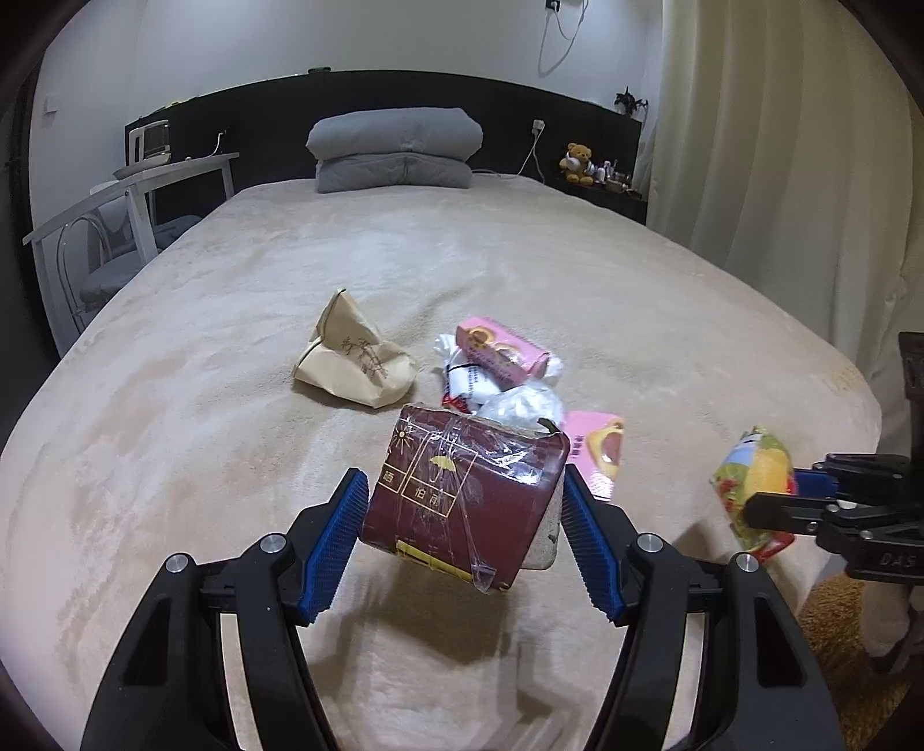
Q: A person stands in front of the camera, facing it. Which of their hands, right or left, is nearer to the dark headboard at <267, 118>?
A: right
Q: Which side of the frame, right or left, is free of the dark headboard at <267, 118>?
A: right
